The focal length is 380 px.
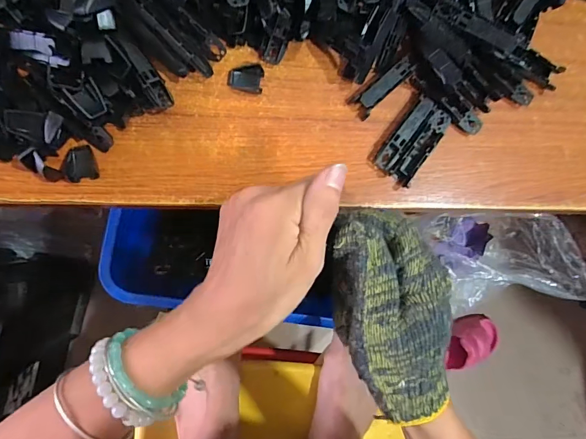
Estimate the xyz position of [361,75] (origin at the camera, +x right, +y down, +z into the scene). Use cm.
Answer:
(4.9, -10.4, 27.4)

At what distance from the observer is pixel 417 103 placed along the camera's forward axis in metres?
0.282

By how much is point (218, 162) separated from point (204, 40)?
82 millimetres

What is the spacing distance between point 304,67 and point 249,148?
0.074 metres

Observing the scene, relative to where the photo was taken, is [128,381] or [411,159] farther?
[411,159]

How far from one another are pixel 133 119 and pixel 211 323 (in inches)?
6.02

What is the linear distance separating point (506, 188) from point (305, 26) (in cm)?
19.4

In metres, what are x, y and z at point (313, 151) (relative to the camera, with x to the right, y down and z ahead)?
(0.015, -0.050, 0.280)

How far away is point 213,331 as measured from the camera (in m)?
0.208

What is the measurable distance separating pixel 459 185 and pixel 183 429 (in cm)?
37.7

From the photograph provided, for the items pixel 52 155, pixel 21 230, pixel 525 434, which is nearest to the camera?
pixel 52 155

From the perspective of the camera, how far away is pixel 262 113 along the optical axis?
276mm

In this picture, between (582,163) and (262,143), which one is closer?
(262,143)

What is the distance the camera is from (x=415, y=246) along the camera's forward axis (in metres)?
0.213

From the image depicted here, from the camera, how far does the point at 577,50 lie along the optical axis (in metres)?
0.311

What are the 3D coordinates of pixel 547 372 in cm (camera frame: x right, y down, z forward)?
(62.8, 37.8, 94.2)

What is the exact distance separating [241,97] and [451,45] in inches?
6.12

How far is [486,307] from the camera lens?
95.7 centimetres

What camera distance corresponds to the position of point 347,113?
28.5 centimetres

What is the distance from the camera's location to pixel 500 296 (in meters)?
0.941

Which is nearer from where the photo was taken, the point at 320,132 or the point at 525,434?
the point at 320,132

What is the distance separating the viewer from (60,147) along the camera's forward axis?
25.6cm

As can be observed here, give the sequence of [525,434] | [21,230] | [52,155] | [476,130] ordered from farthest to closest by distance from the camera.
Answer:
[525,434] → [21,230] → [476,130] → [52,155]
